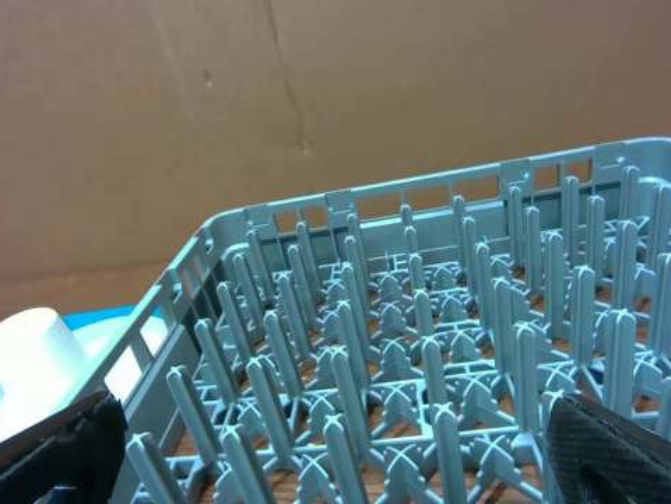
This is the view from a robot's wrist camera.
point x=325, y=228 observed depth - 51 centimeters.
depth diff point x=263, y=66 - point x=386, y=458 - 27 centimeters.
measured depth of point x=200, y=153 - 62 centimeters.
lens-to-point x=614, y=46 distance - 49 centimeters.
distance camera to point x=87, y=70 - 59 centimeters.
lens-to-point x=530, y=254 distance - 44 centimeters.
